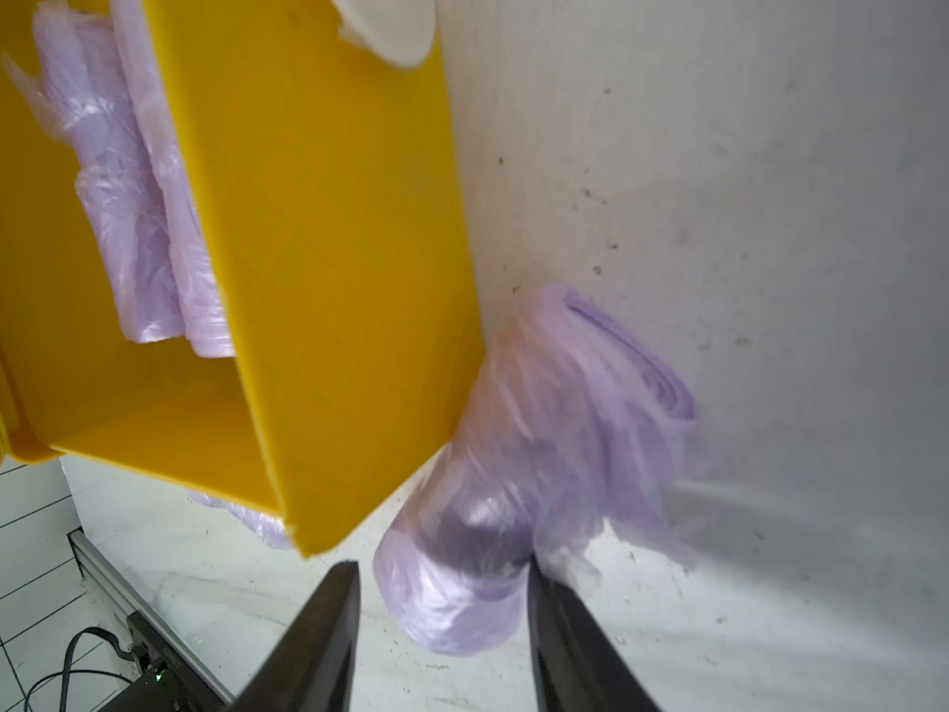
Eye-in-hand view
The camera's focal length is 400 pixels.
In the wrist camera image, the vertical offset of the crinkled lilac plastic roll at (449, 572) from the gripper's pointing line is 0.1 inches up.
